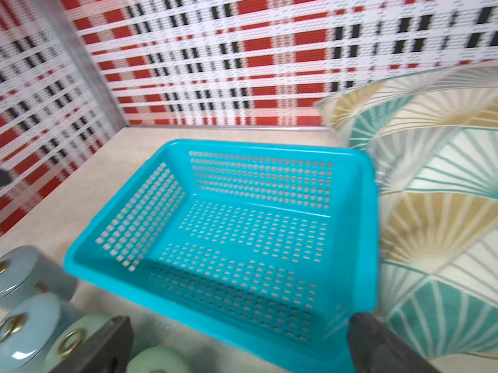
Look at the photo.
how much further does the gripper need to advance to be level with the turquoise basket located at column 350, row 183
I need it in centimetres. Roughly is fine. about 25 cm
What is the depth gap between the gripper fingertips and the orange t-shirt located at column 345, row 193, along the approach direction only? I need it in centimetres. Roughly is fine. not in view
